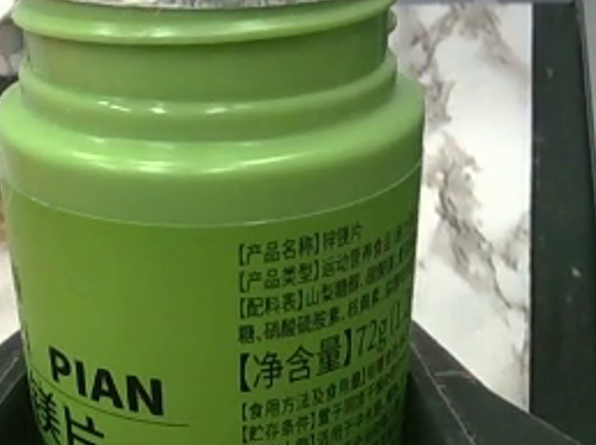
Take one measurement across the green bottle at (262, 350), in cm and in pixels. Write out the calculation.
Actual size ≈ 4.4 cm
Edges: (26, 350), (407, 350)
Size in pixels = 407 - 26 = 381 px
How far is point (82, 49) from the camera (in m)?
0.085
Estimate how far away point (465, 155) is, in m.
0.542
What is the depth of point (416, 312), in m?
0.450
